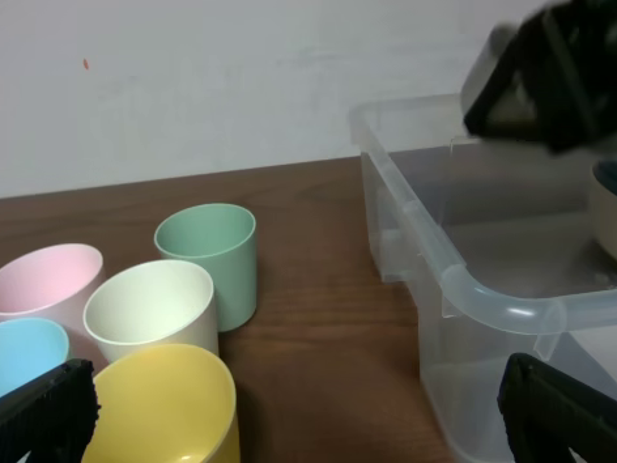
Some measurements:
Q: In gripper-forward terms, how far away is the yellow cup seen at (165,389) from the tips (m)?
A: Estimated 0.095 m.
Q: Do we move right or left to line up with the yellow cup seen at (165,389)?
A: Going by the photo, left.
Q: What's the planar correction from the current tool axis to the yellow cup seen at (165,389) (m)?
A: Shift 0.066 m to the left and 0.105 m down.
